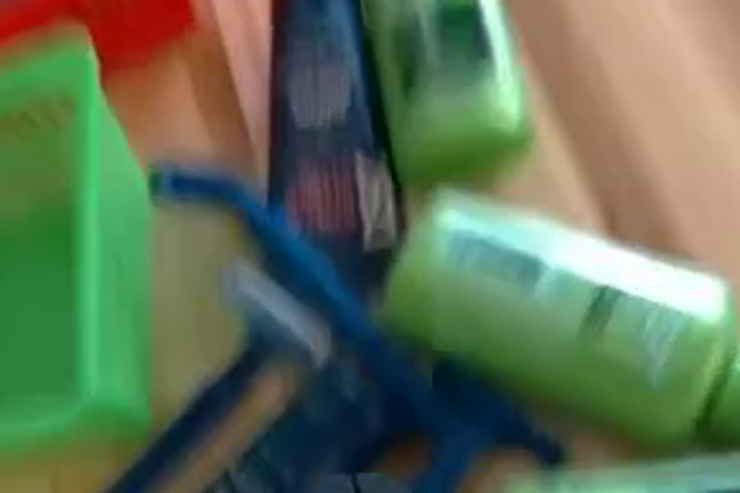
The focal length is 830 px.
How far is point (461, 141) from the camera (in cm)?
22.3
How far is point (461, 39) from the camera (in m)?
0.23
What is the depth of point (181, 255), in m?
0.27
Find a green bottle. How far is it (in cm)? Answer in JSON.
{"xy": [601, 326], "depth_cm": 19.1}
